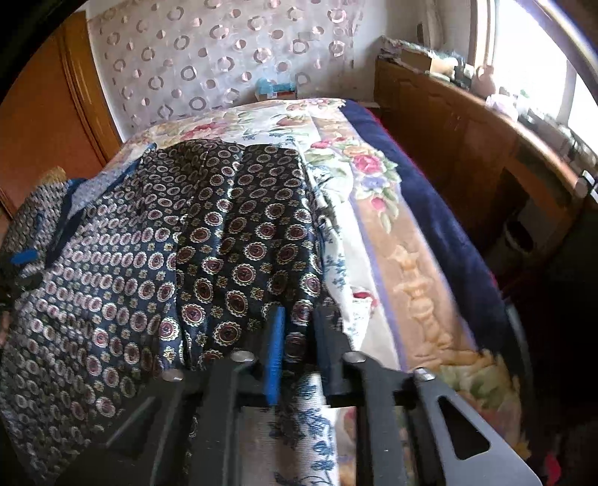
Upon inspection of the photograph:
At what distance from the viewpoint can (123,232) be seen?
0.174 meters

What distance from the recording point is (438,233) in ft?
1.581

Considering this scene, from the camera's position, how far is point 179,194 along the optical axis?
0.644 feet

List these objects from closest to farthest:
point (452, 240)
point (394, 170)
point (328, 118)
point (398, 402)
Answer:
1. point (398, 402)
2. point (452, 240)
3. point (394, 170)
4. point (328, 118)

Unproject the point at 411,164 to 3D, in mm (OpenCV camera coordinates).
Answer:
(395, -316, 693)

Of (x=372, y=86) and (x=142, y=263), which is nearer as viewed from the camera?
(x=142, y=263)

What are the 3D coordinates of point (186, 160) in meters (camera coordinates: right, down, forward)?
(-0.130, -0.113, 0.238)

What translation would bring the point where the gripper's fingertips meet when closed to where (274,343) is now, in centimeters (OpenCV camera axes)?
(-1.0, -0.3, -4.3)

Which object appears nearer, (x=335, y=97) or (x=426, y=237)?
(x=426, y=237)

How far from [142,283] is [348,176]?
59.7 centimetres

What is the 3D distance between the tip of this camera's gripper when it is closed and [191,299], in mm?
66

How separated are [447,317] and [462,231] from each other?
254mm

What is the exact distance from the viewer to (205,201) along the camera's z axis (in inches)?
7.14

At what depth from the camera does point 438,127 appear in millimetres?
945

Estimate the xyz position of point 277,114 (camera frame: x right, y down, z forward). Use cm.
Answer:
(-9.0, -67.9, 97.6)

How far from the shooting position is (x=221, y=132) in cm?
91.3

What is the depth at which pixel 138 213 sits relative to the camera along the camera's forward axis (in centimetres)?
18.5

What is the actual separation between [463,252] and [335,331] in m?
0.491

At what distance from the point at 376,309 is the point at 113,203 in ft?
1.405

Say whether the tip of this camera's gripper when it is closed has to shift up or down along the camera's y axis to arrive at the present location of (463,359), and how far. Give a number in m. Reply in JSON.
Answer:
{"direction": "down", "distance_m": 0.142}

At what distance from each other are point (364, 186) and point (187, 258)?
0.547 metres

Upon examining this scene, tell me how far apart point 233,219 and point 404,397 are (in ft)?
0.511

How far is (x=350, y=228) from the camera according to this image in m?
0.503

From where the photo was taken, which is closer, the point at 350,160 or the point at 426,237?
the point at 426,237

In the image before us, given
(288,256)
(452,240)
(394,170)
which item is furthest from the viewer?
(394,170)

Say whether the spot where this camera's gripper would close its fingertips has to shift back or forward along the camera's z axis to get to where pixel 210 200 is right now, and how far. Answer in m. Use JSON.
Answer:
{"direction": "forward", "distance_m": 0.052}

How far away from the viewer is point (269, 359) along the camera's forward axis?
0.077m
